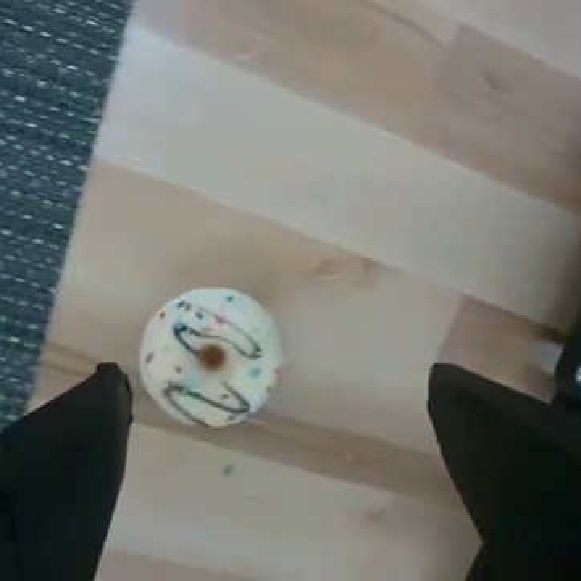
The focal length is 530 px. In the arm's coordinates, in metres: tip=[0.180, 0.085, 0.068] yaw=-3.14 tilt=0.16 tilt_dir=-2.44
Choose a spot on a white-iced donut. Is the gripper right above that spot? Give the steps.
White-iced donut: at (210, 344)
Spot straight below the gripper: (238, 298)
Offset right in the image: about -0.010 m
Offset up in the image: about -0.015 m
Image right, in the arm's axes = (cos(yaw), sin(yaw)) = (cos(-3.14), sin(-3.14)) = (-1.000, -0.002)
Image up, in the arm's axes = (-sin(yaw), cos(yaw)) = (0.002, -1.000)
Move = offset right * image right + offset up * image up = -0.010 * (-1.000, -0.002) + (-0.015) * (0.002, -1.000) = (0.010, 0.015) m
New position = tip + move = (0.180, 0.085) + (0.010, 0.015) = (0.190, 0.100) m
Distance to move = sqrt(0.010^2 + 0.015^2) = 0.018 m
Lined up (within 0.02 m)? 0.018 < 0.02, so yes
